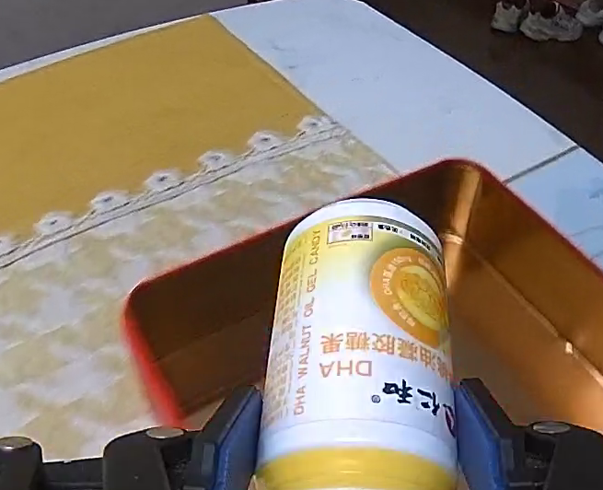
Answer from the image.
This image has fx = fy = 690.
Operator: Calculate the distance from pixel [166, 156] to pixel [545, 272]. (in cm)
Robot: 23.0
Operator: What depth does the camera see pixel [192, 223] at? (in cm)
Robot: 37.3
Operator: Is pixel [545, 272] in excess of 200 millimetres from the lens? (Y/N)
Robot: Y
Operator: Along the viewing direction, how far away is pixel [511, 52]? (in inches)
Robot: 76.5
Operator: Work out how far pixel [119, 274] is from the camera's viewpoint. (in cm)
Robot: 34.7
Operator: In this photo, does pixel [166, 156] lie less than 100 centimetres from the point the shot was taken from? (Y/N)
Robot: Y
